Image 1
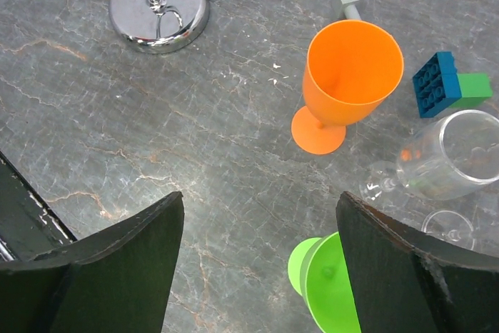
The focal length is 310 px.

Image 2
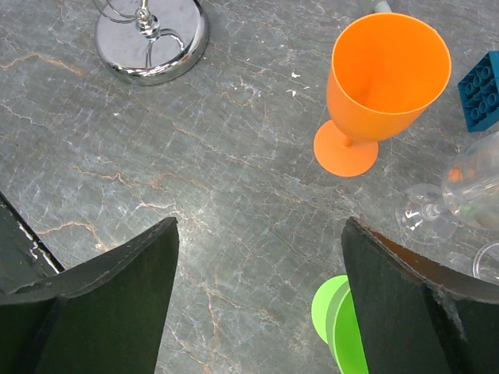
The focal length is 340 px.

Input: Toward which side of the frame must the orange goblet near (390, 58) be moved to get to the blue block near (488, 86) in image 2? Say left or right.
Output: Right
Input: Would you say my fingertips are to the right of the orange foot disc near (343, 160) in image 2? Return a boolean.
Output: False
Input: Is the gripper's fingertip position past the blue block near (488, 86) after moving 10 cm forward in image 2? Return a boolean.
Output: False
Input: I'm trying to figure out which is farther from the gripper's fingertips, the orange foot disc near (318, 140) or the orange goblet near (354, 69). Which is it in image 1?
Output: The orange foot disc
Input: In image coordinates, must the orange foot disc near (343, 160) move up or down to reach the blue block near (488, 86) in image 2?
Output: Up
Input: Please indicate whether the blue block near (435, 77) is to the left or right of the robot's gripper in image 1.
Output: Right
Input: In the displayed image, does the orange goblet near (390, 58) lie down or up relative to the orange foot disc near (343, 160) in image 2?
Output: Up
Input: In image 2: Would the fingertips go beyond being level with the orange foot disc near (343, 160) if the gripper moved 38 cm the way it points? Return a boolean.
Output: True
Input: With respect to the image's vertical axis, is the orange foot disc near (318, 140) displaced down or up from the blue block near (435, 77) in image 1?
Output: Down
